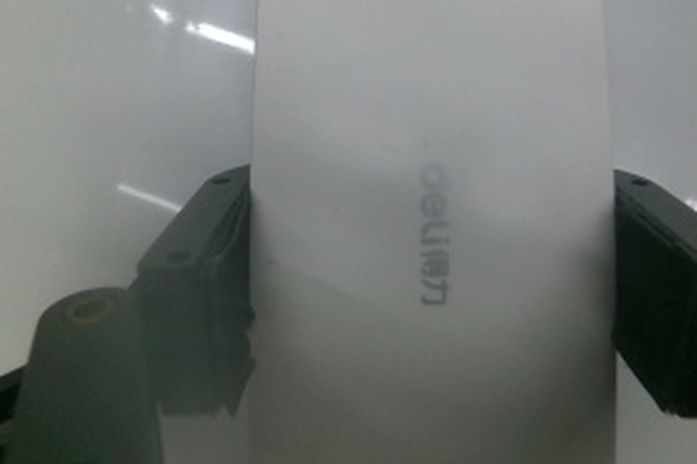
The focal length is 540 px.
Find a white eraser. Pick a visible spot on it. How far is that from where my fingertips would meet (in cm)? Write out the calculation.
Where the fingertips would meet: at (416, 200), depth: about 11.2 cm
White eraser: at (435, 175), depth: about 8.7 cm
Ahead = object depth - fingertip depth = 8.7 - 11.2 = -2.5 cm
Right of the fingertips: about 0.1 cm
Down from the fingertips: about -0.5 cm
Total distance = sqrt(ahead^2 + right^2 + down^2) = sqrt((-2.5)^2 + 0.1^2 + (-0.5)^2) = 2.6 cm
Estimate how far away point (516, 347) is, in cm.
8.5
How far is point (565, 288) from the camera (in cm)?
8.6
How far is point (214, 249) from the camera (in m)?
0.07
